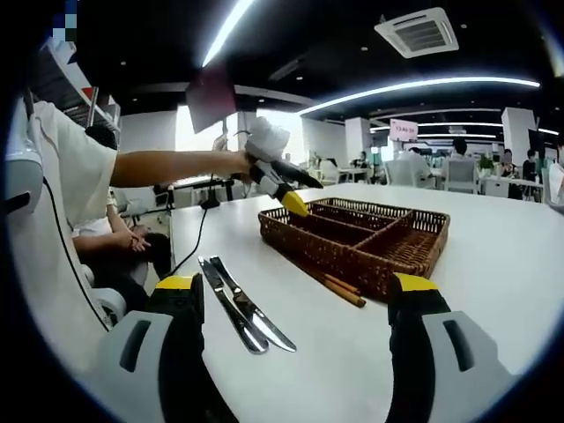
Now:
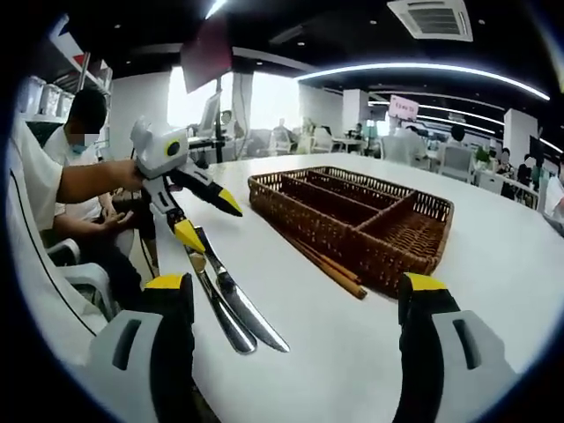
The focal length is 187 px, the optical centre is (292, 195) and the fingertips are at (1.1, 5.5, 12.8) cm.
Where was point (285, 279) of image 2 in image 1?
[293, 295]
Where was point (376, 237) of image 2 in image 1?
[371, 253]
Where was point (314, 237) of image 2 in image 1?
[318, 260]
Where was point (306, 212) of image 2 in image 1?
[310, 239]
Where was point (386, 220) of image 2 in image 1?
[383, 239]
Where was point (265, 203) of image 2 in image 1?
[275, 234]
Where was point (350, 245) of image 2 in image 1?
[349, 263]
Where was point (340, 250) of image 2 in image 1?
[341, 269]
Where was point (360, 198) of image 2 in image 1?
[360, 223]
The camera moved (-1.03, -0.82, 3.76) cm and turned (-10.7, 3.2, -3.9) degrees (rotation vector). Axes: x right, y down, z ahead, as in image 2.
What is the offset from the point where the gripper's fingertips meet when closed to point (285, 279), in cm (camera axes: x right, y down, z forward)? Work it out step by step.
In image 1: (293, 295)
Lens distortion: too large to triangulate
Depth ~ 18.5 cm
Right of the camera ~ -0.8 cm
Down from the camera ~ 8.9 cm
From the fingertips = (right, down, depth) - fingertips = (-0.8, 8.9, 18.5) - (1.1, 5.5, 12.8) = (-1.9, 3.4, 5.7) cm
Is that point where the fingertips would close? no
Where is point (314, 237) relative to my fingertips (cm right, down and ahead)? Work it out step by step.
In image 1: (318, 260)
Lens distortion: too large to triangulate
Depth ~ 23.6 cm
Right of the camera = (x - centre x) * depth / focal length = (314 - 292) * 23.6 / 187 = 2.8 cm
Down from the camera = (y - centre y) * depth / focal length = (237 - 195) * 23.6 / 187 = 5.3 cm
From the fingertips = (right, down, depth) - fingertips = (2.8, 5.3, 23.6) - (1.1, 5.5, 12.8) = (1.7, -0.2, 10.8) cm
Is that point where the fingertips would close? no
